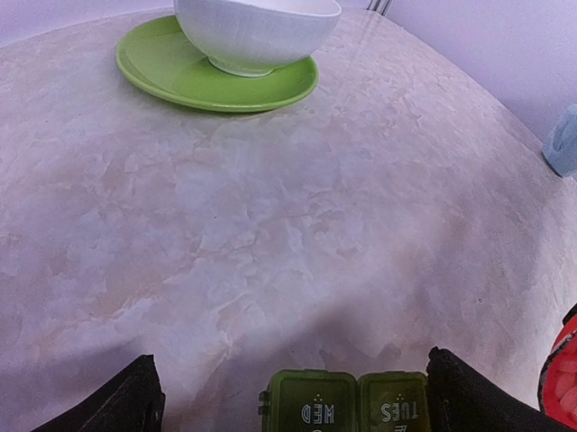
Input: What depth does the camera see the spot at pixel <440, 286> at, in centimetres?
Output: 16.0 cm.
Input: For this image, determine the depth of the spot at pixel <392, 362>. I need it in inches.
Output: 5.0 in.
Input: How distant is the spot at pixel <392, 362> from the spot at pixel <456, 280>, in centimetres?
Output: 7.1 cm.
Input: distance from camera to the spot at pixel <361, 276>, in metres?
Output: 0.149 m.
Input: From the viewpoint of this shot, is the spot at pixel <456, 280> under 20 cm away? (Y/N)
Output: Y.
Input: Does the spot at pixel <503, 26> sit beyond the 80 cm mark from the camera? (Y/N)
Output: N.
